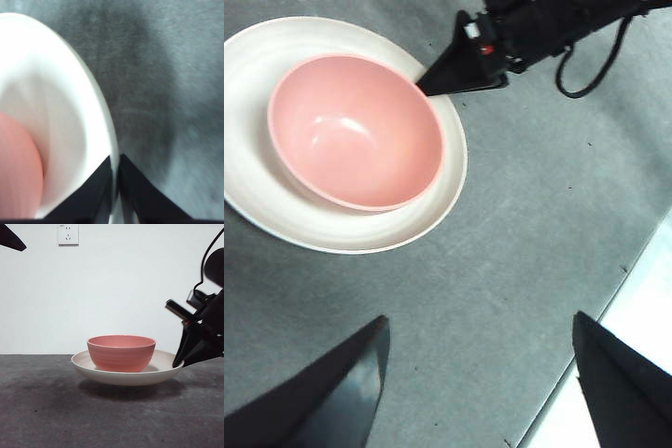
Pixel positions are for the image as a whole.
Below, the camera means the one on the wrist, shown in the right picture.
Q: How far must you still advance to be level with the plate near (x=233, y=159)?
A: About 211 millimetres, forward only.
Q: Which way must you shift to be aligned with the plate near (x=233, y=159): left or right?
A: I'm going with left.
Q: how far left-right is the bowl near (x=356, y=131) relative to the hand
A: It comes to 114 millimetres to the left.
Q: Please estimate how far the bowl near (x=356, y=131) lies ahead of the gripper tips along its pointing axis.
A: It's 277 millimetres.
